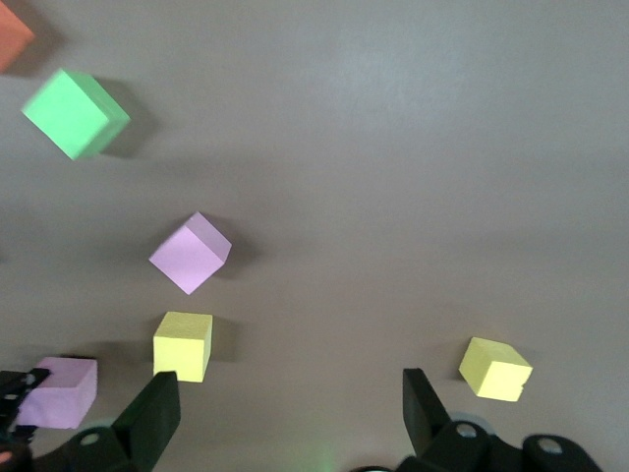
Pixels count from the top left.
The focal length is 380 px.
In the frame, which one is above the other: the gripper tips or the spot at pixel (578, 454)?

In the frame, the gripper tips are above the spot at pixel (578, 454).

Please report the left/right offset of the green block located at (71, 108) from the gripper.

Roughly 0.228 meters left for the green block located at (71, 108).

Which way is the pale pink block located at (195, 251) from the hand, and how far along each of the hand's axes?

Approximately 0.122 meters left, 0.014 meters up and 0.264 meters forward.

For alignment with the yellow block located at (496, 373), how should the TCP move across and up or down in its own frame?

The sideways and vertical offset from the gripper's axis to the yellow block located at (496, 373) is 0.258 meters right and 0.163 meters down.

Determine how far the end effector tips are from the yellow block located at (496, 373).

0.448 meters.

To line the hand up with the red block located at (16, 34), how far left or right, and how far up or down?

Go 0.288 meters left and 0.236 meters up.

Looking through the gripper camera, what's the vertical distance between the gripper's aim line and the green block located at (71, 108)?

Go 0.161 meters up.

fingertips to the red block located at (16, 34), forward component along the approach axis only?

Approximately 0.248 meters.

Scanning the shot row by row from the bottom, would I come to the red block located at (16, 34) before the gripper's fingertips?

No.

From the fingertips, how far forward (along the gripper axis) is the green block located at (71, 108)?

About 0.228 meters along the axis.

